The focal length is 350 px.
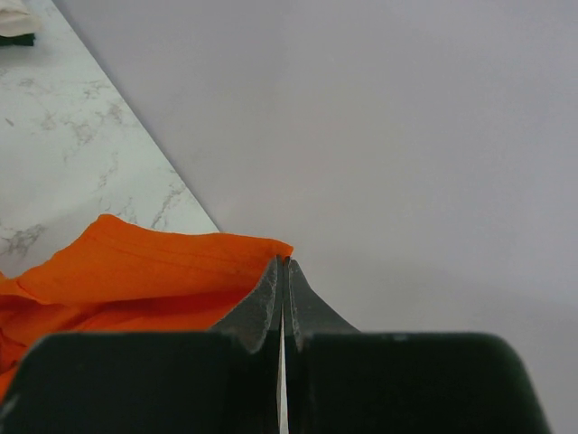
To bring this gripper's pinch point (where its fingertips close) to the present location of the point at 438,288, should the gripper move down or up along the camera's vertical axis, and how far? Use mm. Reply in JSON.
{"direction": "down", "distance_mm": 71}

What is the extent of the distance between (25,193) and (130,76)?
0.25 metres

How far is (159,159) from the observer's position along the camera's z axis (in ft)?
1.98

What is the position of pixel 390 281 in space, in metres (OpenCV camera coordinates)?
(0.143, 0.088, 0.489)

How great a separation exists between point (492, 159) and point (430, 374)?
37.9 cm

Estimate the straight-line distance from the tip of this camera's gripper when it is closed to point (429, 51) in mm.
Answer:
292

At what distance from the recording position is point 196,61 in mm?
486

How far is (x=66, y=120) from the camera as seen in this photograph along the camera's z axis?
51.9cm

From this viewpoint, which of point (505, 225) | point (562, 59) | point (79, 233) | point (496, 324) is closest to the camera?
point (562, 59)

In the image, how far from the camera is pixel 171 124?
576mm

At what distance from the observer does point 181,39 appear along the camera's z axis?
0.48 m

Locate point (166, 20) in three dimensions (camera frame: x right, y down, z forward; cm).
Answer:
(-16.6, -27.0, 48.0)

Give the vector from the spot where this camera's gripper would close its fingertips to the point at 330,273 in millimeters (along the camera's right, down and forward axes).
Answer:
(69, 65, 396)

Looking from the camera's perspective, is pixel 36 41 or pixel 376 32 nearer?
pixel 376 32

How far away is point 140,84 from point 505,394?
2.105ft

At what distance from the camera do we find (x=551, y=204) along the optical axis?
0.34 m

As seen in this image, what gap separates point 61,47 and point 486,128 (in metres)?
0.62

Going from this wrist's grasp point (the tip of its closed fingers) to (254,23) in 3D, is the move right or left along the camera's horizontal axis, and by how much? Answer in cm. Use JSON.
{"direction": "left", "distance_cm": 3.7}

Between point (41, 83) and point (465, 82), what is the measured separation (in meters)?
0.56

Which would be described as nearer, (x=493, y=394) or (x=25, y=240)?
(x=493, y=394)

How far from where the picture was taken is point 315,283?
575 millimetres

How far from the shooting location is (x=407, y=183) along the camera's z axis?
1.335 feet

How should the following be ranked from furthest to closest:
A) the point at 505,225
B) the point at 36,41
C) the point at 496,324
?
1. the point at 36,41
2. the point at 496,324
3. the point at 505,225

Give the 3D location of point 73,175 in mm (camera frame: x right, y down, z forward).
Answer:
(-307, -60, 502)

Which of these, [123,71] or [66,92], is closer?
[66,92]

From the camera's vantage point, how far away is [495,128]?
336 millimetres

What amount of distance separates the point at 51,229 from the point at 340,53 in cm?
42.3
